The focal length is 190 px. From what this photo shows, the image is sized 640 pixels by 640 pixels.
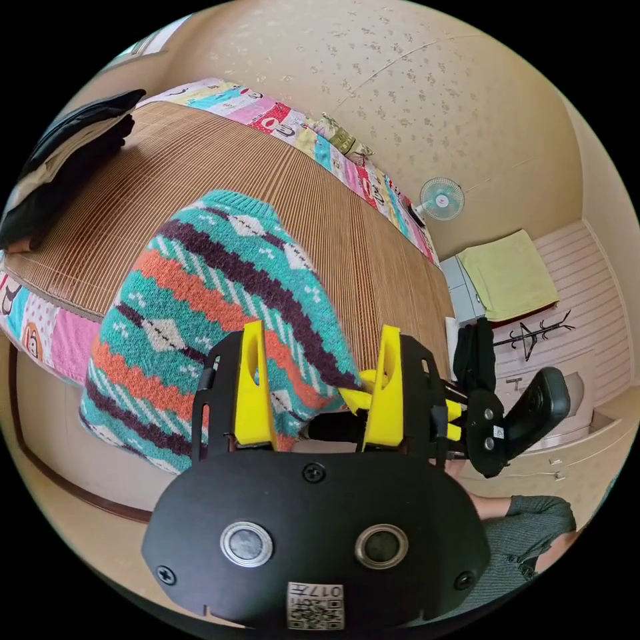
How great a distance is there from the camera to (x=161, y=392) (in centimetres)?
13.9

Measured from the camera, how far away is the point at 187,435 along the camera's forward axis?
149 millimetres

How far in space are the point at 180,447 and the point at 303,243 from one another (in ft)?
1.55

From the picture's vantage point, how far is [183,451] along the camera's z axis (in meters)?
0.14

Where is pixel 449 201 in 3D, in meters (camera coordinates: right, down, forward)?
(1.028, -1.016, 1.118)

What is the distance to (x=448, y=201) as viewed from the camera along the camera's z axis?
1119 millimetres

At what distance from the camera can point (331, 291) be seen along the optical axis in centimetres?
46.4

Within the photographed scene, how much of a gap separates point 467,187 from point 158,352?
2190 mm

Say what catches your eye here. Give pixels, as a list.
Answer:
- bed [67, 334]
- sweater [213, 313]

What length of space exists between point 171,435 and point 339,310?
0.41 meters

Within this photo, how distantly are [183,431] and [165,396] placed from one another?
0.04m

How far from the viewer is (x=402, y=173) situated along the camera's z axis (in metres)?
1.19

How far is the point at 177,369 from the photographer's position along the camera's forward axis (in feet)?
0.51

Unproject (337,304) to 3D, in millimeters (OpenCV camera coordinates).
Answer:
(37, -55, 463)

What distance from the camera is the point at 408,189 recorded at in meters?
1.32
